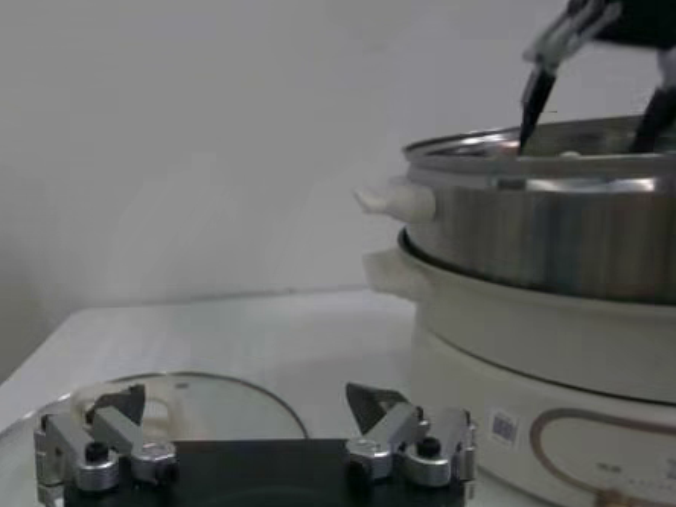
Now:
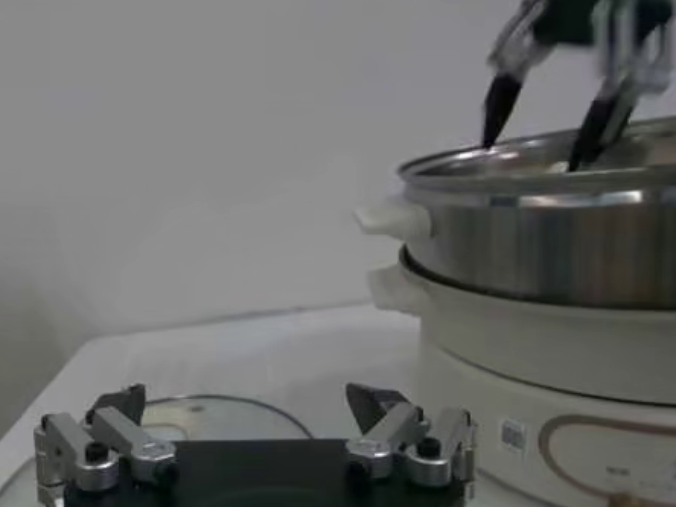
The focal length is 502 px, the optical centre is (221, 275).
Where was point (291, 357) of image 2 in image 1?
[280, 338]
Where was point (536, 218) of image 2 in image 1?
[545, 203]
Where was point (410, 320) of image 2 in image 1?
[406, 305]
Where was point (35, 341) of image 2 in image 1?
[20, 310]
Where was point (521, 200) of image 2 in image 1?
[530, 183]
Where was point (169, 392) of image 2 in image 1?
[154, 367]
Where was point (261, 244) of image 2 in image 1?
[255, 222]
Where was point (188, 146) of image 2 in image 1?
[186, 117]
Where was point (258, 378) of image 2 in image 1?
[245, 357]
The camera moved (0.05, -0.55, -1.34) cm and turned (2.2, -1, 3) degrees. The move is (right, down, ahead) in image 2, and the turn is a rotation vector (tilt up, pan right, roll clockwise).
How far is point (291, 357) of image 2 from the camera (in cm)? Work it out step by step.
Same point in image 1: (280, 338)
Lens distortion: small
Corrected for the turn = (280, 338) rotated by (-2.2, 1, -3) degrees = (293, 354)
Disparity in y = 354 - 357 = -3 px, too small to triangulate
Depth by eye ~ 61.2 cm
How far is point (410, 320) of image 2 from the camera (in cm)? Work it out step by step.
Same point in image 1: (406, 305)
Lens distortion: small
Corrected for the turn = (406, 305) rotated by (-2.2, 1, -3) degrees = (418, 315)
Disparity in x = 418 - 410 = 8 px, too small to triangulate
Depth by eye ~ 65.3 cm
